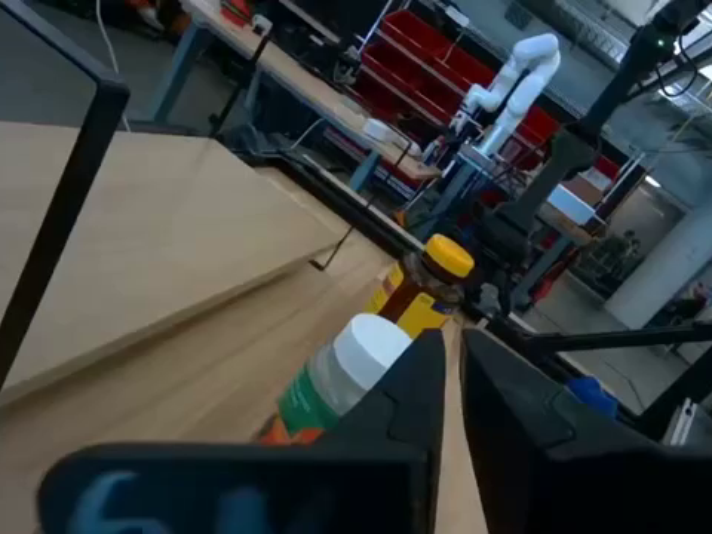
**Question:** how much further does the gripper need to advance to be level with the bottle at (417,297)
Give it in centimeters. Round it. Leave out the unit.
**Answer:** 30

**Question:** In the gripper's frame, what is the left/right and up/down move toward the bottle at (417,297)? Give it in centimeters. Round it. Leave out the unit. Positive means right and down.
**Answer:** (-1, 11)

